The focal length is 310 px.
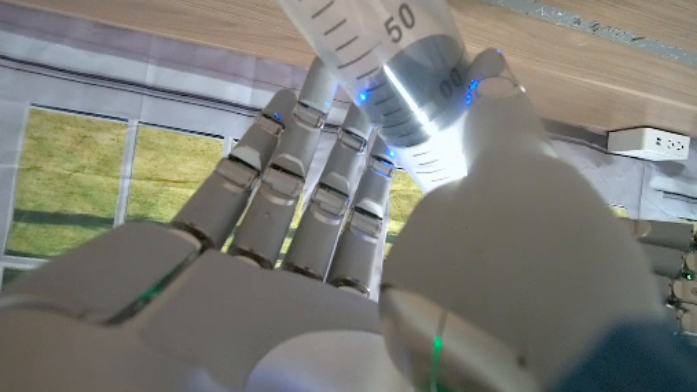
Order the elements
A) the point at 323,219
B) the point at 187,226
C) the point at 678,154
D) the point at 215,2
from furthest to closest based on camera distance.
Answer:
the point at 678,154 → the point at 215,2 → the point at 323,219 → the point at 187,226

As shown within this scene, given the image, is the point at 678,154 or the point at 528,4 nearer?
the point at 528,4

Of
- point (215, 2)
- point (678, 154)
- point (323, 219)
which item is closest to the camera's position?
point (323, 219)

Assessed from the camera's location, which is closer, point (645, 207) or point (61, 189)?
point (61, 189)

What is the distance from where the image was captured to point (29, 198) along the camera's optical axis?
15.98 inches

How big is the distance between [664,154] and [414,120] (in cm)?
84.0

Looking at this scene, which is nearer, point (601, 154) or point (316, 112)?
point (316, 112)

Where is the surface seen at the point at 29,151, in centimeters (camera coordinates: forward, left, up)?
(40.6, 42.7, 5.4)

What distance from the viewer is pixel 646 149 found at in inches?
25.33

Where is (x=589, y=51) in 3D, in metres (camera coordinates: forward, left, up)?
(0.374, -0.289, 0.160)

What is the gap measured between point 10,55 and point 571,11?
2.210 feet

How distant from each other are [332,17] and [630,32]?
15.87 inches

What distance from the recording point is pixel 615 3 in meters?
0.290

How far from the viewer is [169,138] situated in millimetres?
448

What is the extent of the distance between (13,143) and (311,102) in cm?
51.2

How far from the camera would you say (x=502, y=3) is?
12.00 inches

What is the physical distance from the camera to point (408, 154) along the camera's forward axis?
0.404 feet

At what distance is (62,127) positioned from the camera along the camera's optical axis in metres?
0.415

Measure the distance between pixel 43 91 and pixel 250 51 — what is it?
27.9 centimetres

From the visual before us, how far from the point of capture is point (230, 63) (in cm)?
47.7

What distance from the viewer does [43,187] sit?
40.9cm

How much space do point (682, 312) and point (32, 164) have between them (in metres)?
0.672

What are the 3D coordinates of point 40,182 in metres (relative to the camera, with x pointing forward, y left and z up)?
(0.409, 0.415, 0.017)
